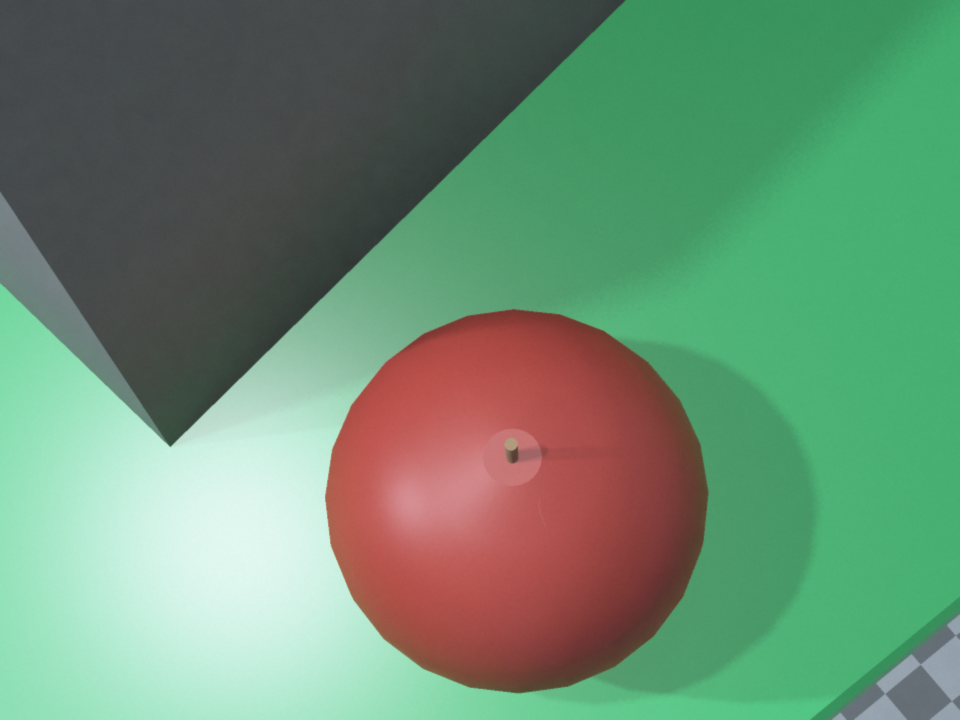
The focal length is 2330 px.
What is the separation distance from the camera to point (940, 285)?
1.769 feet

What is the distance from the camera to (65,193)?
0.396 meters

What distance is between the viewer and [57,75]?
1.191 ft

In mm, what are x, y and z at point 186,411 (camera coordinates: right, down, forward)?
(-66, 12, 526)

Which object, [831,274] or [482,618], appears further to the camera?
[831,274]

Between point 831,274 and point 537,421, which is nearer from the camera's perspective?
point 537,421

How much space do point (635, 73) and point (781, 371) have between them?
81mm

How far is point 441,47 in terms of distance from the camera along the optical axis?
1.598ft

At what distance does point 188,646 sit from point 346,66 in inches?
5.70

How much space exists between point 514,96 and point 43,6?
0.217 m

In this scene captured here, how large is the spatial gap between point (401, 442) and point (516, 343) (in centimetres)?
3.1

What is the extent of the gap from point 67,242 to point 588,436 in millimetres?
111

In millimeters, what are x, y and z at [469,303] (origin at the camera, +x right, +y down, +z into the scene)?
(-2, -13, 542)

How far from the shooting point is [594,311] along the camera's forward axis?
541 millimetres

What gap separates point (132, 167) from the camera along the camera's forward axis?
1.343ft

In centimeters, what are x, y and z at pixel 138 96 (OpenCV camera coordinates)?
(-5.7, -4.4, 39.1)

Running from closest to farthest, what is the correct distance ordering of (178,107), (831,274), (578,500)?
(178,107)
(578,500)
(831,274)

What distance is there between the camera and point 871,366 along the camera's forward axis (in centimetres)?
53.4

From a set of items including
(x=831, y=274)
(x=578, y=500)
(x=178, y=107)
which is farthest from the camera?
(x=831, y=274)

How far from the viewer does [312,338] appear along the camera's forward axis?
0.541m

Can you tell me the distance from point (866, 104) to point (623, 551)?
0.151 m

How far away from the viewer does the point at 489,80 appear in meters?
0.526
